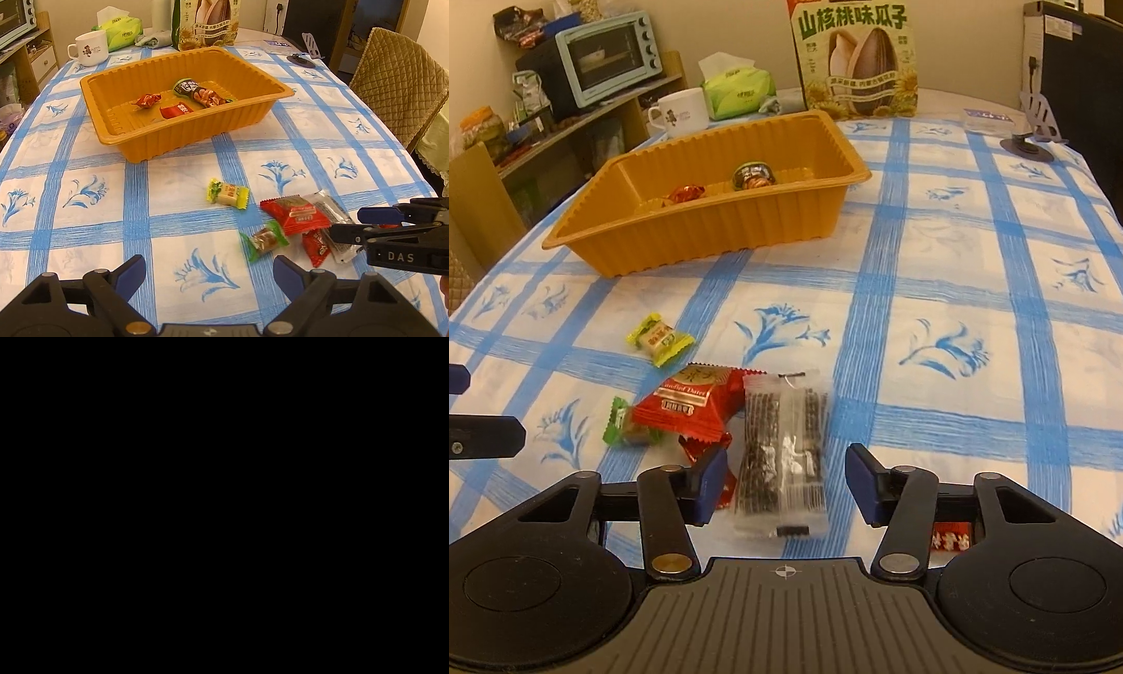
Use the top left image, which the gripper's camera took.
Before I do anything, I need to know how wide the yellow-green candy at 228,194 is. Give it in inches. ~1.0 inches.
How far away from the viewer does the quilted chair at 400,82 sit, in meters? ~0.622 meters.
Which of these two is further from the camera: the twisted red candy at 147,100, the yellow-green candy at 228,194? The twisted red candy.
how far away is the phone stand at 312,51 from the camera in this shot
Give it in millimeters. ~534 millimeters.
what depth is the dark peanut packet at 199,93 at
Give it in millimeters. ~366 millimeters.
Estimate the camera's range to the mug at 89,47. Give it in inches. ~17.9 inches.
